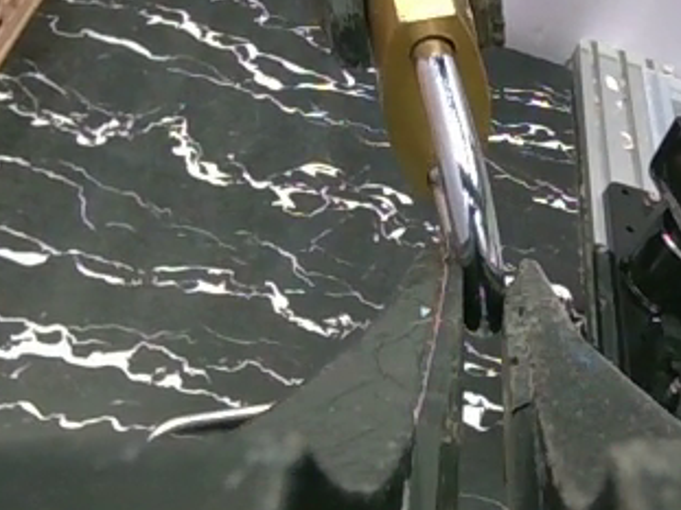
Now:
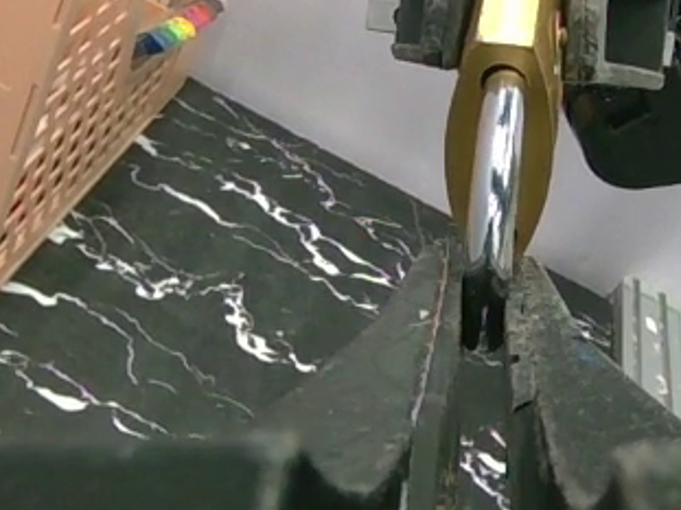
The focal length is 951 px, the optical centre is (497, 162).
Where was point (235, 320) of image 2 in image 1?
[183, 151]
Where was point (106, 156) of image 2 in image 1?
[18, 11]
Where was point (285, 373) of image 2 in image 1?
[242, 192]
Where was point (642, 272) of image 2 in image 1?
[597, 32]
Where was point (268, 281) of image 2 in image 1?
[211, 107]
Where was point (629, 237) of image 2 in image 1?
[577, 0]
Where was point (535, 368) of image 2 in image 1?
on the gripper
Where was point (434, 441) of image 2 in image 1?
on the gripper
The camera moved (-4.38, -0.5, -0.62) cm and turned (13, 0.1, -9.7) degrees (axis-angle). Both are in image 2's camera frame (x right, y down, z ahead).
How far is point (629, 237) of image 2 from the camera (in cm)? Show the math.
In image 1: (577, 0)
Lens distortion: small
With the camera's turn undone = (577, 0) rotated by (-13, -0.1, 9.7) degrees = (582, 232)
Disparity in x = 582 - 629 = -47 px
Pixels from centre = 582 - 497 = 85 px
Depth = (focal length * move right - pixels from centre * move ahead) / disparity = (951 * (-4.38) - 85 * (-0.62)) / (-47) = (-4165.38 - (-52.7)) / (-47) = -4112.68 / (-47) = 87.5 cm
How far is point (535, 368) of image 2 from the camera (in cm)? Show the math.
In image 1: it moves with the camera, so can't triangulate
Depth ≈ 9.6 cm
